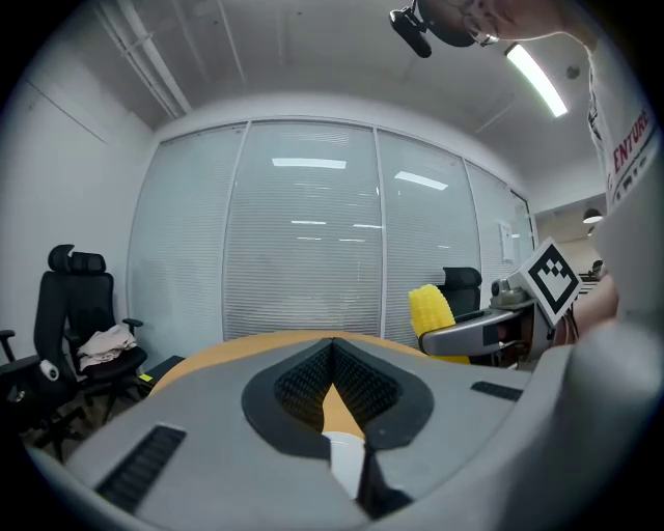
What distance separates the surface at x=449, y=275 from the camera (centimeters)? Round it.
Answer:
92 centimeters.
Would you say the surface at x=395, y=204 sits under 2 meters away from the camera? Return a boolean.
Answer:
True
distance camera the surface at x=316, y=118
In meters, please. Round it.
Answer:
1.02 meters.
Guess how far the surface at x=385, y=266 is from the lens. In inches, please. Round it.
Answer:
40 inches.
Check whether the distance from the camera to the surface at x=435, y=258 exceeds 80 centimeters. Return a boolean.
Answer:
True
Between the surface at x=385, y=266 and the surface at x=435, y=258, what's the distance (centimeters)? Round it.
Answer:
44 centimeters.
